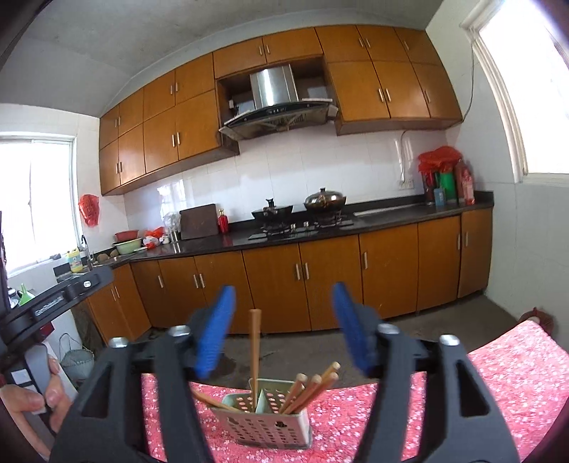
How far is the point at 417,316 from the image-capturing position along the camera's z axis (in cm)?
134.3

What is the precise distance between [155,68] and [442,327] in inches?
135.47

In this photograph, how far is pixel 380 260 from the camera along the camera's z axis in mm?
1300

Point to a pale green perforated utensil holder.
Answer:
[265,421]

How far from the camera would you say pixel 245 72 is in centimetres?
141.7

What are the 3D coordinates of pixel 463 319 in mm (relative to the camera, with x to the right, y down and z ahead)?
(1301, 631, 1093)

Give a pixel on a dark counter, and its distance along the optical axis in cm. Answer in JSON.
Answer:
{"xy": [391, 217], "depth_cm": 137.3}

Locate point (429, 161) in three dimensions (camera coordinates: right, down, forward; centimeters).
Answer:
(122.3, -59.2, 149.1)

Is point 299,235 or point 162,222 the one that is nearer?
point 299,235

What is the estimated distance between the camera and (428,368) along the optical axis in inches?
2.47

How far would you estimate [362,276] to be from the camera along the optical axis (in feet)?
4.39

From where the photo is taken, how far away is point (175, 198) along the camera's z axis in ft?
6.81

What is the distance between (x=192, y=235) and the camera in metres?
1.99

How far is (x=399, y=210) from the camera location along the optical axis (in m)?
1.57

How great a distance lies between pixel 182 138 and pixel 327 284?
5.179 feet

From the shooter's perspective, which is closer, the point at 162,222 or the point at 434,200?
the point at 434,200

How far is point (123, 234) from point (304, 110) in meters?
2.10

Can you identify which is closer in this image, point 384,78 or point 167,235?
point 384,78

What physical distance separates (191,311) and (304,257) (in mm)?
1024

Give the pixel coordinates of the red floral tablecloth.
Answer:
(515, 373)
